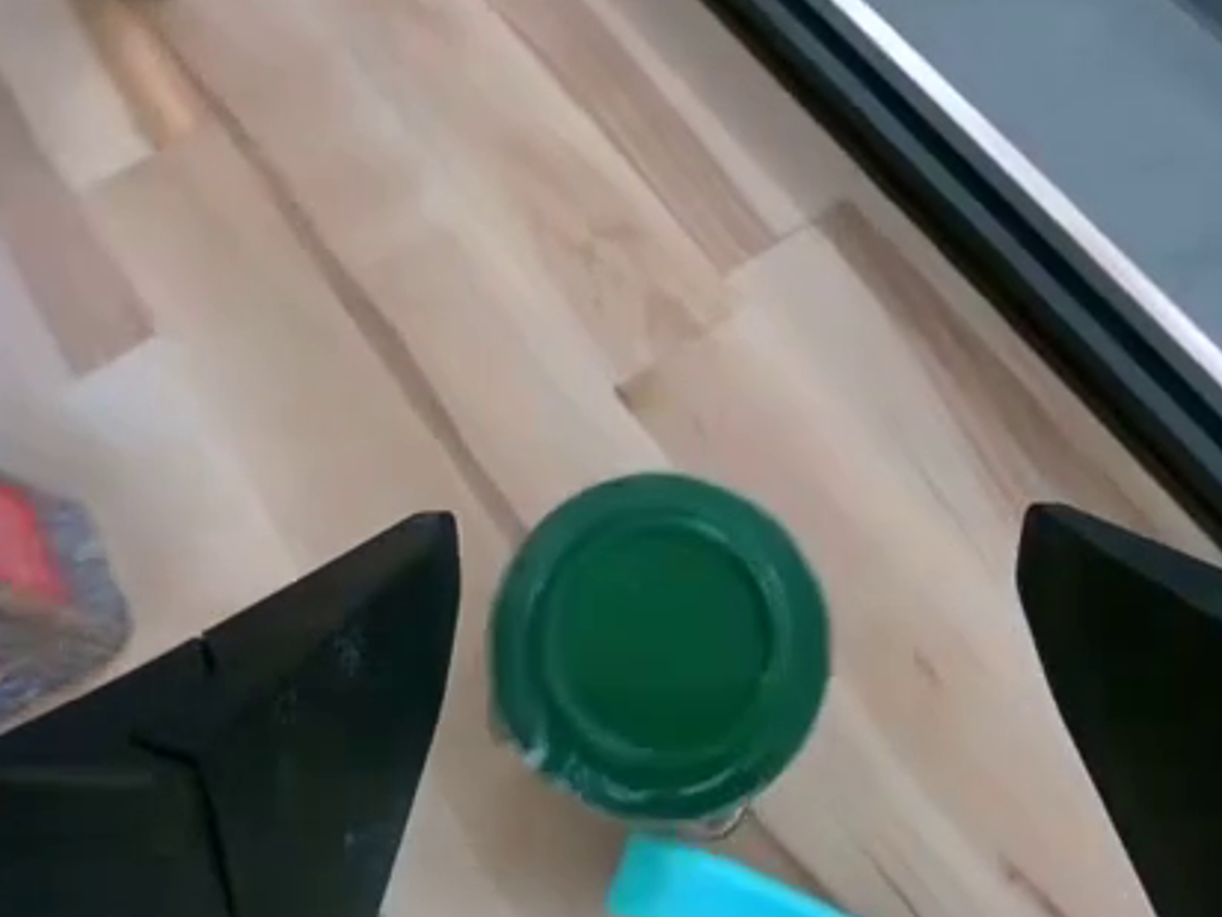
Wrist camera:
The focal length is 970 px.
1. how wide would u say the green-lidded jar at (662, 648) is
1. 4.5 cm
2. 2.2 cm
1.
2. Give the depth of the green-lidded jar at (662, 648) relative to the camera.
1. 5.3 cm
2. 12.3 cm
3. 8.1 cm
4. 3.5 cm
2.
